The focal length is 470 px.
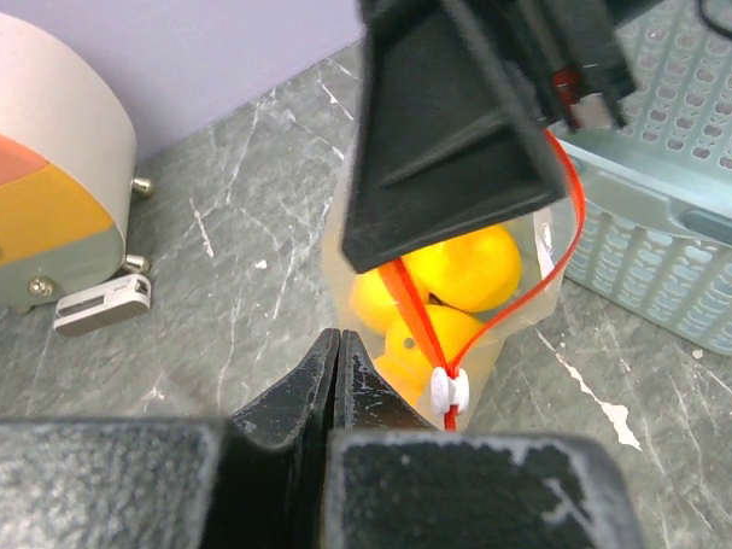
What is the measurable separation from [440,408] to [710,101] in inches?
15.08

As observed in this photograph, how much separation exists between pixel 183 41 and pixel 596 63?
1.887 feet

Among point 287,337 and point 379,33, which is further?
point 287,337

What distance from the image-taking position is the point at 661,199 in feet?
0.808

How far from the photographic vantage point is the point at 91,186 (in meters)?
0.421

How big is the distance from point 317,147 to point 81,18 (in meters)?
0.284

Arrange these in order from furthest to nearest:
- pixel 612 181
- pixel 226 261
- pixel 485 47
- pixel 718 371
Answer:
pixel 226 261 → pixel 718 371 → pixel 612 181 → pixel 485 47

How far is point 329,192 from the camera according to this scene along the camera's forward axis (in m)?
0.532

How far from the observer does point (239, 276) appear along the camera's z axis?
0.500 metres

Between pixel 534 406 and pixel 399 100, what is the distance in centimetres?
30.2

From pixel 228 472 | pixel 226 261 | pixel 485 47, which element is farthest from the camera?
pixel 226 261

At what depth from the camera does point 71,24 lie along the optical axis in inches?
19.76

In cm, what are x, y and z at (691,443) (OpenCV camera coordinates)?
(22.9, 11.9, 32.8)

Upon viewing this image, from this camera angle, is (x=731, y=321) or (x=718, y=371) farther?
(x=718, y=371)

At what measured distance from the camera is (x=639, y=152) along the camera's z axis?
450 mm

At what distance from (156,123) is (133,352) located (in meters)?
0.317

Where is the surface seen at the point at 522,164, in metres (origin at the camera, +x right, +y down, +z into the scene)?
(0.041, -0.029, 0.125)

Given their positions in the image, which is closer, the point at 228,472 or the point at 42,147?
the point at 228,472

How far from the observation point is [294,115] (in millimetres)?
617

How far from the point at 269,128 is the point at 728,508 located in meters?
0.587

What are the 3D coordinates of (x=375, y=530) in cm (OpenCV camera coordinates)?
(0.1, 1.6, 2.9)

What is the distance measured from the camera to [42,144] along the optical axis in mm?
383

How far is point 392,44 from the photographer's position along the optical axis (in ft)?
0.416
